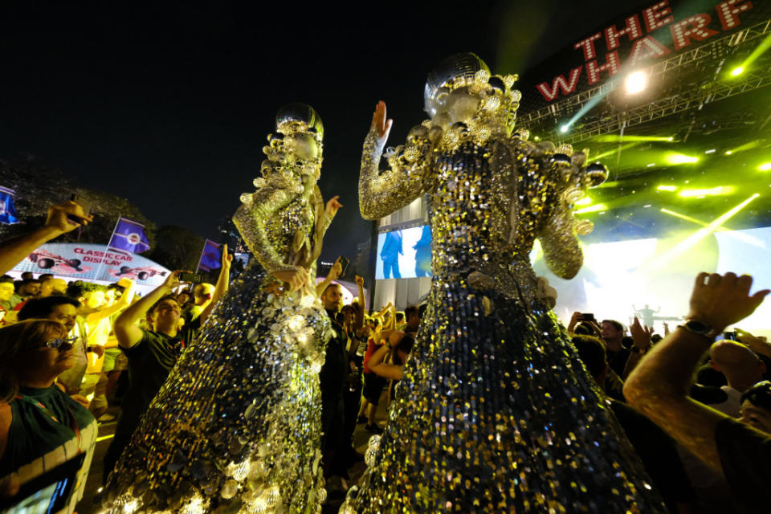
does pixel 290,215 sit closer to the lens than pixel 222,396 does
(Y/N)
N
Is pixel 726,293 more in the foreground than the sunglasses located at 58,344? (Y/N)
Y
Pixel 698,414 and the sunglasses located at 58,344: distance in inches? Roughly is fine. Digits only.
66
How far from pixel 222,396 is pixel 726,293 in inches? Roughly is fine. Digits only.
49
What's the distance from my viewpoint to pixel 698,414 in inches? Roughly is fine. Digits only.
29
